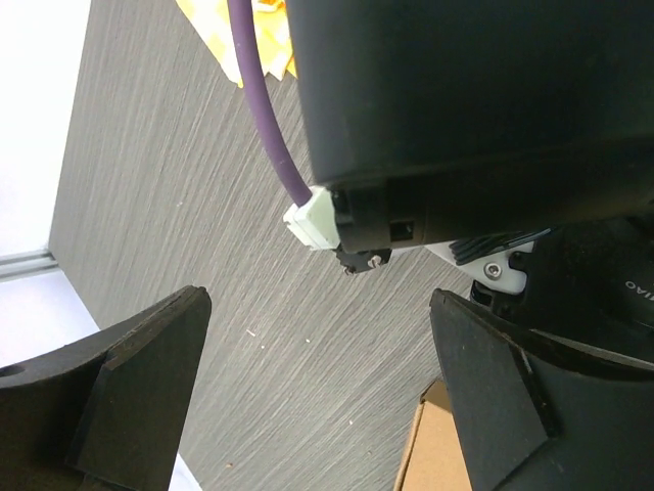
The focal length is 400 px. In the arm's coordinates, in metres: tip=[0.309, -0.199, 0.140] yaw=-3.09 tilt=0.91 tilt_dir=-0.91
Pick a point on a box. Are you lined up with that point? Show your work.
Box: at (432, 465)
Going straight down, the gripper lands at: (440, 248)
Error right in the image: about 0.012 m
Error up in the image: about -0.129 m
Image right, in the arm's axes = (cos(yaw), sin(yaw)) = (cos(-3.09), sin(-3.09)) = (-0.999, -0.052)
Image up, in the arm's axes = (-sin(yaw), cos(yaw)) = (0.052, -0.999)
Move = error right * image right + error up * image up = 0.012 * (-0.999, -0.052) + (-0.129) * (0.052, -0.999) = (-0.019, 0.128) m
Target = tip + move = (0.309, -0.199) + (-0.019, 0.128) = (0.290, -0.071) m
Length of the move = sqrt((-0.019)^2 + 0.128^2) = 0.129 m
Lined up (within 0.02 m)? 0.129 >= 0.02, so no
